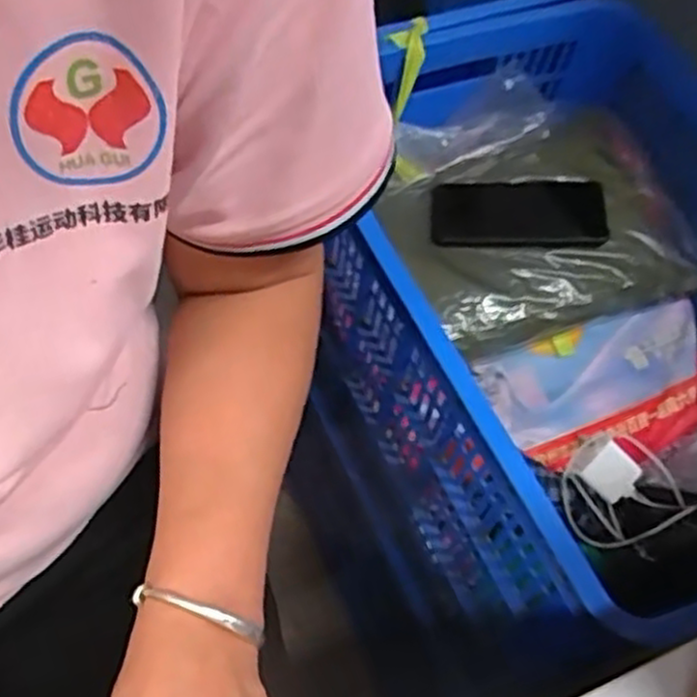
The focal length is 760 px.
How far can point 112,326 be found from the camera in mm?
287

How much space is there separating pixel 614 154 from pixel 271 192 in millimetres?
666

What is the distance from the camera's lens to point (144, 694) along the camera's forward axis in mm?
268

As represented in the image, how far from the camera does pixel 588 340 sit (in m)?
0.82

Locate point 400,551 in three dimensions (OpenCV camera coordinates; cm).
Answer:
(5.6, 22.1, 80.2)

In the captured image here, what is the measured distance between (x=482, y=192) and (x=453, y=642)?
1.520ft

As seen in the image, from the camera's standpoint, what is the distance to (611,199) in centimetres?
81.5

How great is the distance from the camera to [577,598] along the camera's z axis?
50.6cm

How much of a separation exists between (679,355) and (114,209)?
69.7cm

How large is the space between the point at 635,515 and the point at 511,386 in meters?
0.18

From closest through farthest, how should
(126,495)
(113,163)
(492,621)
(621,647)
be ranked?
(113,163), (126,495), (621,647), (492,621)

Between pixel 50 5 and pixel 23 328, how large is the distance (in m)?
0.10

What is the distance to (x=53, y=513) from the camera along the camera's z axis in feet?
1.15

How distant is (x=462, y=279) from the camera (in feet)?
2.56

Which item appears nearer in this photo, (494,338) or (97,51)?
(97,51)

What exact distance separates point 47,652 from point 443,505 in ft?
1.35

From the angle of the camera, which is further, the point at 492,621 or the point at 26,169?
the point at 492,621

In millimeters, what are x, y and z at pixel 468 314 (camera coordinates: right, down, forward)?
(116, -29, 778)

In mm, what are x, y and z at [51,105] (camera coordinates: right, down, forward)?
(-87, -69, 228)

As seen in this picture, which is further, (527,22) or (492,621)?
(527,22)

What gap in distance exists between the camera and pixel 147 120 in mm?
242

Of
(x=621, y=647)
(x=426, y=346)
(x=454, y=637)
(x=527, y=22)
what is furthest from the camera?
(x=527, y=22)

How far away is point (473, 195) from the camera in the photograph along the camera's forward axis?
833 millimetres
